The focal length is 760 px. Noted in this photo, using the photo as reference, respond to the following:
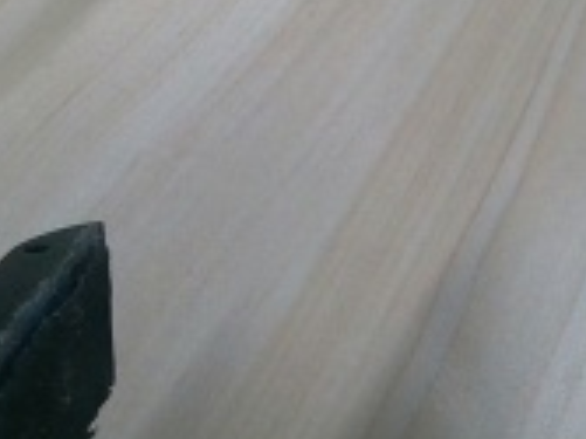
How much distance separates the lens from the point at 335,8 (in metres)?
0.17

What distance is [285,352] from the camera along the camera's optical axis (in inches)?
5.24

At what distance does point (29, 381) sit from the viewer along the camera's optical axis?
2.83 inches

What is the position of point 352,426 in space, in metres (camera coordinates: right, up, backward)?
(0.010, -0.035, -0.129)

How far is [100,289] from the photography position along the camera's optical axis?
91mm

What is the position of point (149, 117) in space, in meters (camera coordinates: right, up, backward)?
(-0.028, 0.020, -0.150)

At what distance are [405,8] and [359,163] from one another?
1.65 inches

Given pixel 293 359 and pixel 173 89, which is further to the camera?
pixel 173 89

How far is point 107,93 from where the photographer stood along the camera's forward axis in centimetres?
15.2

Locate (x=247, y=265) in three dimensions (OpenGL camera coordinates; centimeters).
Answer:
(-0.8, -0.8, -13.9)

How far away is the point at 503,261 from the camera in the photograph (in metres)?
0.14

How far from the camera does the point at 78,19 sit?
0.16 metres

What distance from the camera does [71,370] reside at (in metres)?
0.08

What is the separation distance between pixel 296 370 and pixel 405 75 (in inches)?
2.68

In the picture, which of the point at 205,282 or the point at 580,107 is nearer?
the point at 205,282

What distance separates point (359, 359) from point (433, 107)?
0.06 metres

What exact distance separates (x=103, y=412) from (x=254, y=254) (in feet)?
0.12

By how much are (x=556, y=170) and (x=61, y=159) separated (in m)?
0.10

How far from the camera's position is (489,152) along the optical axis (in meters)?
0.16

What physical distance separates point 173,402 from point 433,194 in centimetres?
6.3

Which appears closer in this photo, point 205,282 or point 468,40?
point 205,282
